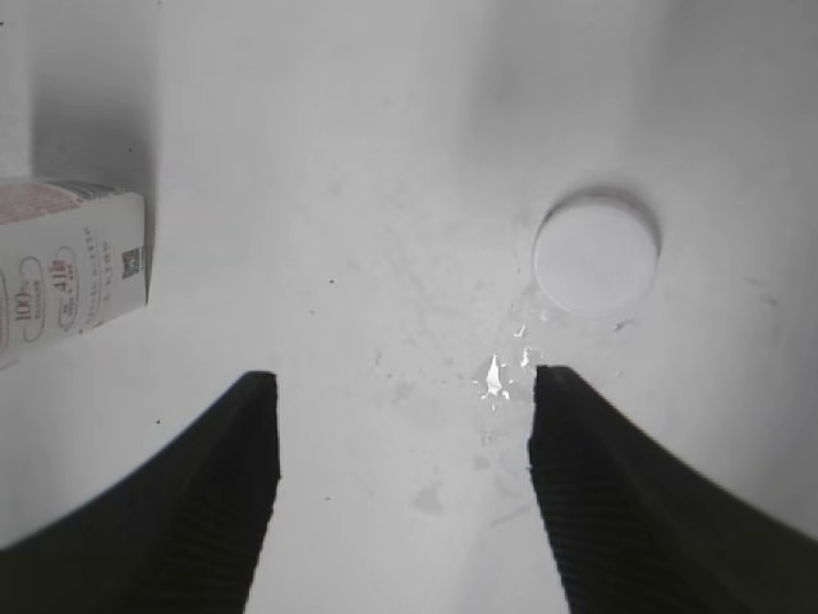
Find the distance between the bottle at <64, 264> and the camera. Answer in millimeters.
~220 mm

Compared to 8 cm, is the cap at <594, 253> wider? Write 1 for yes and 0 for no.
0

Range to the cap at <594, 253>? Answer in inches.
~8.2 in

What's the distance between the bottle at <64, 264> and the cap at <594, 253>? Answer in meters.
~0.182 m

